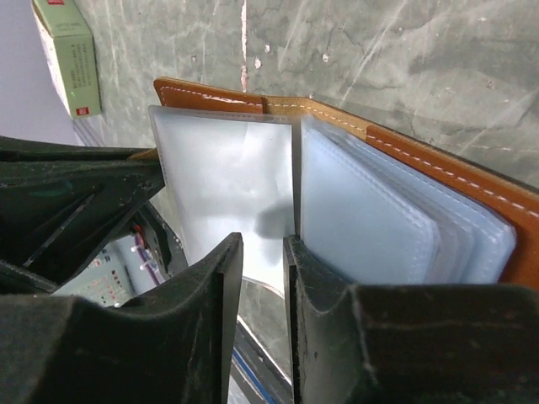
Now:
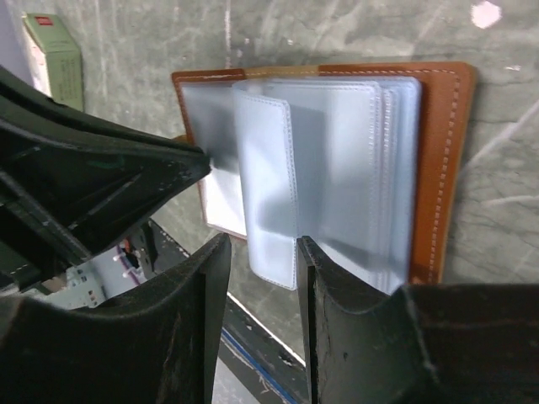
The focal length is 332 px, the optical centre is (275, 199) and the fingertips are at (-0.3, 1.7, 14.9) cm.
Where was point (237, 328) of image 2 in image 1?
[249, 355]
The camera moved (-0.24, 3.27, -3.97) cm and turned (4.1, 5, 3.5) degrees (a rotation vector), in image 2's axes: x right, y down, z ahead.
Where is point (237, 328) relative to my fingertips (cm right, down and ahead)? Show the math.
In image 1: (249, 355)
Lens distortion: small
Without the rotation = (249, 355) rotated by (-4.1, -5, -3.5) degrees = (229, 389)
Disparity in y = 389 − 328 = 61 px
Pixels from centre = 389 − 199 = 190 px
Depth = (focal length × move down − pixels from centre × move ahead) ÷ disparity = (332 × 3.27 − 190 × (-3.97)) ÷ 61 = (1085.64 − (-754.3)) ÷ 61 = 1839.94 ÷ 61 = 30.2 cm
Right of the camera = (x − centre x) × depth ÷ focal length = (237 − 275) × 30.2 ÷ 332 = -3.5 cm
Down from the camera = (y − centre y) × depth ÷ focal length = (328 − 199) × 30.2 ÷ 332 = 11.7 cm
From the fingertips = (right, down, depth) − fingertips = (-3.5, 11.7, 30.2) − (-0.3, 1.7, 14.9) = (-3.2, 10.0, 15.3) cm
Would the fingertips close on that exact spot? no
